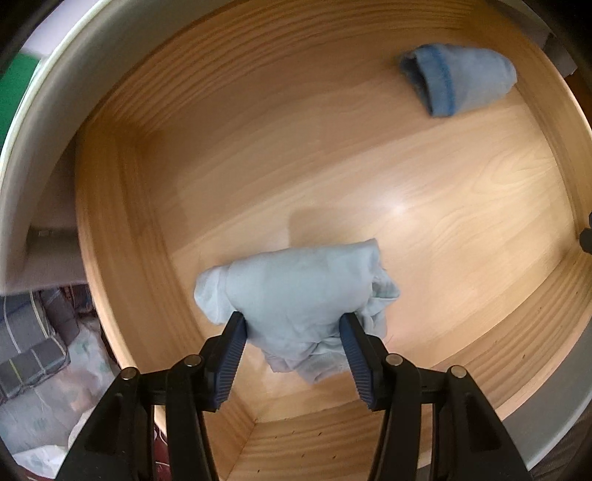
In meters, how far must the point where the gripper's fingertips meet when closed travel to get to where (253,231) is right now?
0.065

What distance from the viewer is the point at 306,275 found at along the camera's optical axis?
10.5 centimetres

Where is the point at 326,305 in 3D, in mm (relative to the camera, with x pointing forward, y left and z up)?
(105, -16, -25)

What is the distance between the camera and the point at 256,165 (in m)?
0.159

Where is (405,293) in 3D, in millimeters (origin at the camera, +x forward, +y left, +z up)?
(145, -80, -29)

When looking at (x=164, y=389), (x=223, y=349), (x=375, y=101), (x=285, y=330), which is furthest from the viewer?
(x=375, y=101)

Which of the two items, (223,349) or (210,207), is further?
(210,207)

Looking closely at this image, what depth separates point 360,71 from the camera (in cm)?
13.7

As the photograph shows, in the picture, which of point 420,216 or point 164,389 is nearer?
point 164,389

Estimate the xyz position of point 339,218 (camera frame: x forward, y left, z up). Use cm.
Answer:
(15.1, -3.2, 2.3)

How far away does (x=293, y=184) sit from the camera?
0.155 meters

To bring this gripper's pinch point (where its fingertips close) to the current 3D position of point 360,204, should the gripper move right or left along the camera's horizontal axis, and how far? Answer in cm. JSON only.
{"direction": "right", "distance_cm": 4.7}

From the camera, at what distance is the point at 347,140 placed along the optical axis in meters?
0.146

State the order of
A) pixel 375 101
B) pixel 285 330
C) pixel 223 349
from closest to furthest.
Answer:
pixel 223 349 → pixel 285 330 → pixel 375 101

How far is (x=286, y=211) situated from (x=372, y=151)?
0.249 ft

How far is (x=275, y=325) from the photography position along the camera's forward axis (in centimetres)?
10.9

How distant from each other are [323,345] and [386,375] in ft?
0.157

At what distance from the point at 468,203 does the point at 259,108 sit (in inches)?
7.03

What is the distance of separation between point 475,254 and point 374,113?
5.20 inches

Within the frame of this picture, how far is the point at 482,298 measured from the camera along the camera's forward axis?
5.21 inches

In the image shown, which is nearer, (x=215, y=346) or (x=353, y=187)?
(x=215, y=346)

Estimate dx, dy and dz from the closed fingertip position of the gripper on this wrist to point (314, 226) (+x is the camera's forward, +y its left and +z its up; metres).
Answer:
(0.024, -0.015, 0.053)

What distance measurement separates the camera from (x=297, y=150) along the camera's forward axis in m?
0.153

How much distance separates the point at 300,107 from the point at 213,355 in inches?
6.76

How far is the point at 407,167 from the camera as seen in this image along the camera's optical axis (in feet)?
0.459

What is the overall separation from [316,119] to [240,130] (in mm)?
60

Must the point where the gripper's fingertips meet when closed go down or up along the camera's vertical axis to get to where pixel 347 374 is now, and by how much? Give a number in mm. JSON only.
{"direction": "down", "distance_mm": 57}
